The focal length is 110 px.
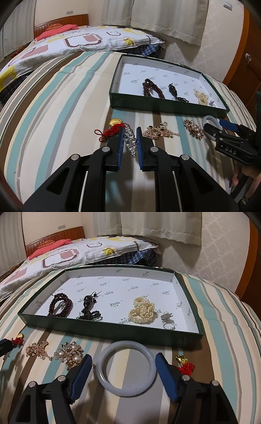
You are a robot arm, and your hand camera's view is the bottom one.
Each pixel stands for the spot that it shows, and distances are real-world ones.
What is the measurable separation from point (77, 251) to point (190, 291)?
743 millimetres

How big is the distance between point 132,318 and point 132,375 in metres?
0.089

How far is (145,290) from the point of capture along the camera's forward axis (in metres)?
0.247

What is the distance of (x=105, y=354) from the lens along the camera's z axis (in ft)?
0.419

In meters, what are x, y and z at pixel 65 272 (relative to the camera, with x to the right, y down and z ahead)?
(-0.203, -0.151, 0.293)

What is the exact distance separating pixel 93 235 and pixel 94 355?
2.393 meters

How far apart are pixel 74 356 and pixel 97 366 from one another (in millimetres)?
31

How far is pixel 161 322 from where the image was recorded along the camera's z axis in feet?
0.581

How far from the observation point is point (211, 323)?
0.179 metres

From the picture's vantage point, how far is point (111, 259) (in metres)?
0.703

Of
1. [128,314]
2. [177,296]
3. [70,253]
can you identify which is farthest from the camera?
[70,253]

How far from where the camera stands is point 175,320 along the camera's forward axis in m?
0.180

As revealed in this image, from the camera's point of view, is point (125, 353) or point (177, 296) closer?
point (125, 353)

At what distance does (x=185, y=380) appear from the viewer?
0.217ft

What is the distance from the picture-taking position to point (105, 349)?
0.132 meters

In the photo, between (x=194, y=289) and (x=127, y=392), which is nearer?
(x=127, y=392)

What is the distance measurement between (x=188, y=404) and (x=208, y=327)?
17.2 centimetres

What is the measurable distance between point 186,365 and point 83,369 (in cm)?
11.6

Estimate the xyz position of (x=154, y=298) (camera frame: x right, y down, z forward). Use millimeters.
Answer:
(51, -40, 224)

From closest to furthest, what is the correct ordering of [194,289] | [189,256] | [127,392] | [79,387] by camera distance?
[79,387] < [127,392] < [194,289] < [189,256]

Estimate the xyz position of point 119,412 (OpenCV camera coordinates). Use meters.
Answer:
(-0.010, 0.096, 0.084)

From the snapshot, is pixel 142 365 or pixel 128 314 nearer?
pixel 142 365

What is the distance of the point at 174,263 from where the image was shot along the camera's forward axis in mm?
813
